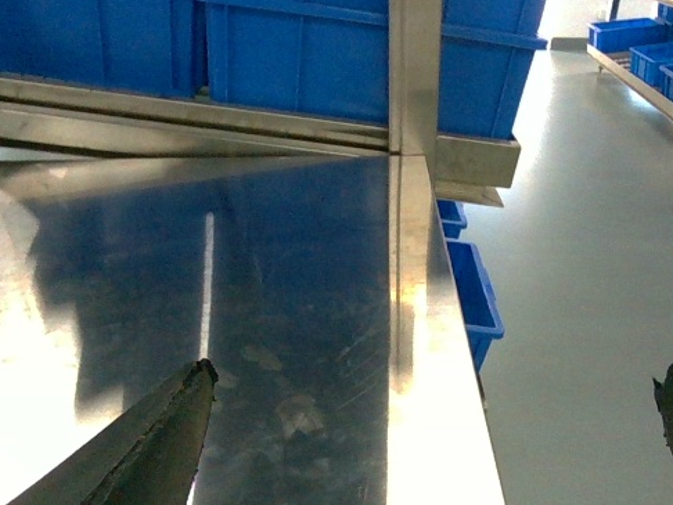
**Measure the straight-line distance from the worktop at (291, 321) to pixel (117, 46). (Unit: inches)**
23.7 inches

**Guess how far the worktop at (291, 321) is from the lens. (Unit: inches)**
18.0 inches

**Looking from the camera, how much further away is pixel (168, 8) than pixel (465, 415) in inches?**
17.7 inches

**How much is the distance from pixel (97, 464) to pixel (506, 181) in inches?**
31.9 inches

